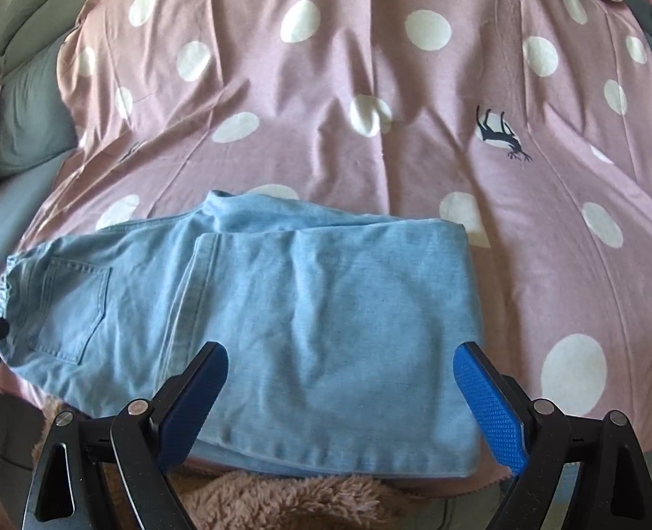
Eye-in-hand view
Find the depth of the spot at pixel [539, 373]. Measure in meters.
approx. 0.182 m
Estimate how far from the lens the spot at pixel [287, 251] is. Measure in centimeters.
approx. 21.4 cm
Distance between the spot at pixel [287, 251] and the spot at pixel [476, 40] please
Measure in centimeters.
approx. 39.2 cm
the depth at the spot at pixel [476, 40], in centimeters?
approx. 29.2 cm
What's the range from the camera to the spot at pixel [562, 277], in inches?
approx. 8.3 in
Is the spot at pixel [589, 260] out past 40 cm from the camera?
no
